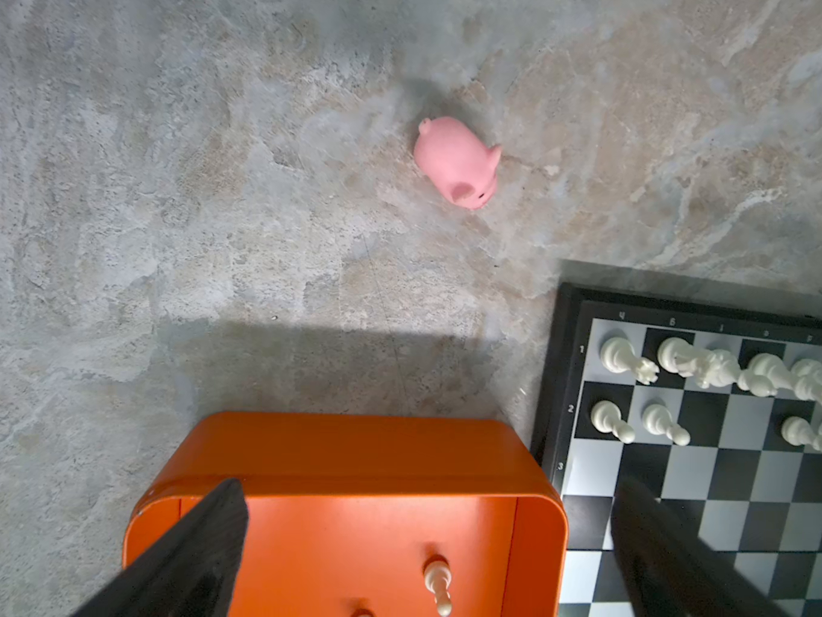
A person faces the camera. To push the pink pig toy toward the white pawn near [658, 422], which way should they slide it, their left or right? Answer: left
For the white pawn to switch to the other side of the gripper, must it move right or left in the camera's view? Answer: left
If fog creeps into the image from the bottom edge, which of the pink pig toy or the white pawn is swallowed first? Answer: the white pawn
